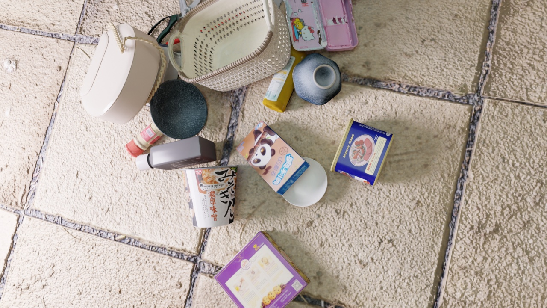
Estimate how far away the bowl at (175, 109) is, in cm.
90.3
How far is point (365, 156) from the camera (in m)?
0.768
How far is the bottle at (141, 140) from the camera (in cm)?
93.1
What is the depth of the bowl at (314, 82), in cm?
82.2
